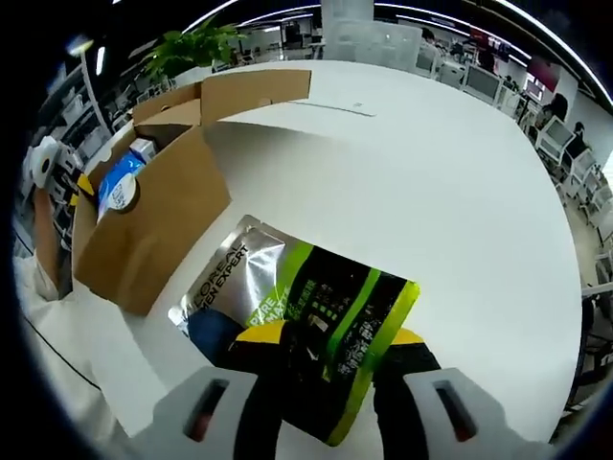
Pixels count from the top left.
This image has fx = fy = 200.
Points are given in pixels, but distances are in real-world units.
Euclidean distance point 225,196 to point 238,139: 14.1 centimetres.
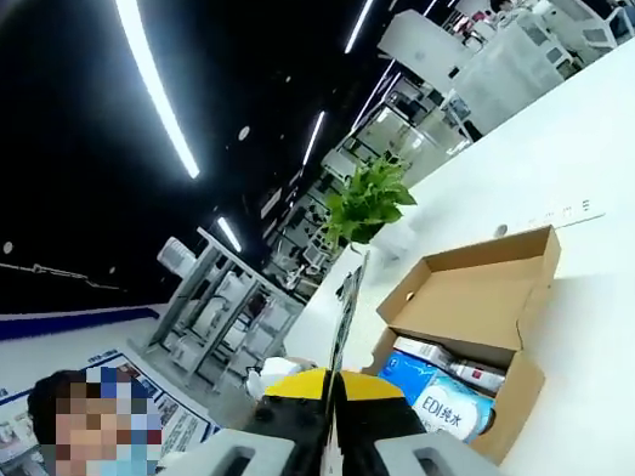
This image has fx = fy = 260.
Euclidean distance point 131,333 to point 217,441: 303.7 centimetres.
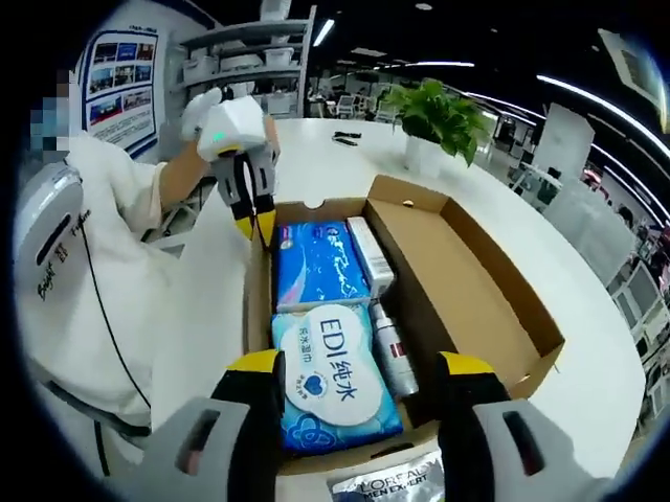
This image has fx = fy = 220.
Euclidean distance point 269,374 to point 249,363: 1.4 centimetres.
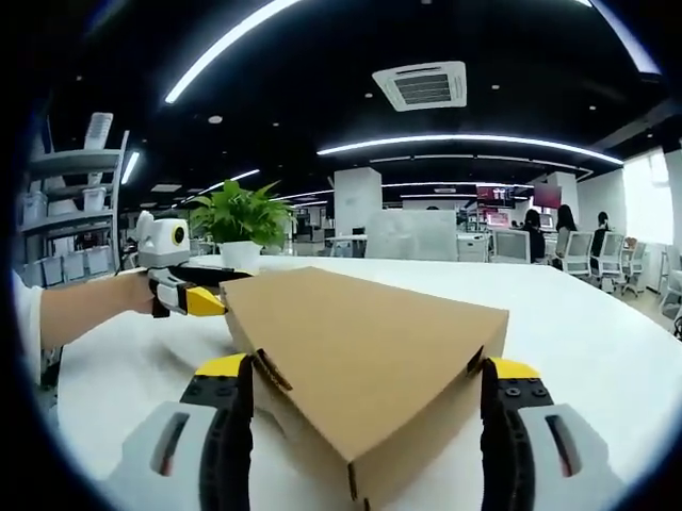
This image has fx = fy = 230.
Euclidean distance point 437,215 to point 453,178: 488.6 centimetres.
